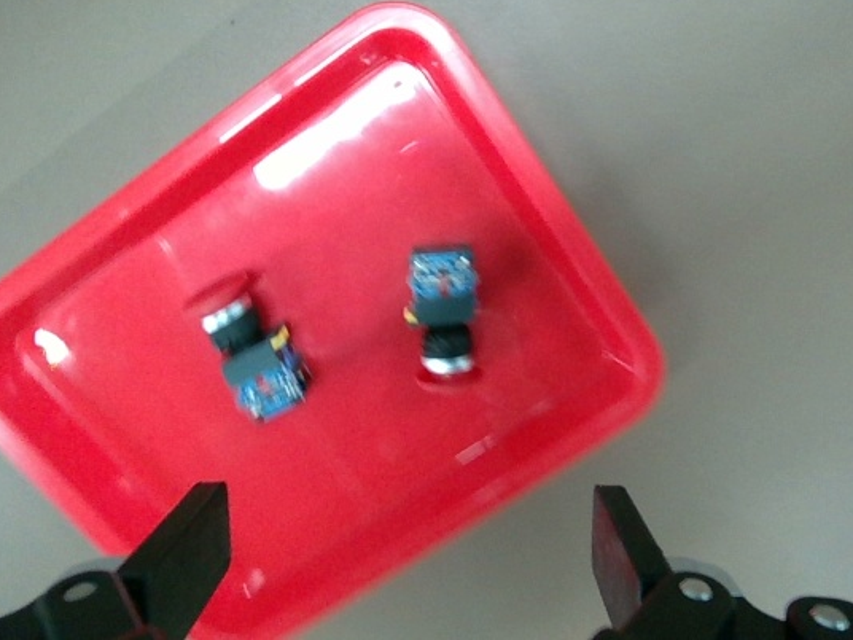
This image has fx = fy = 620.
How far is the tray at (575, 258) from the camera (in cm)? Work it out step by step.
Actual size ≈ 33.2 cm
Edge pixels: (80, 527), (550, 175)
Size in the image = √((550 - 80)² + (527 - 175)²) = 587 px
Distance = focal length × actual size / size in the image = 620 × 33.2 / 587 = 35.1 cm
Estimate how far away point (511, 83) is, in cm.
33.3
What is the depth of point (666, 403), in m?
0.384
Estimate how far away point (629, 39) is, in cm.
32.8
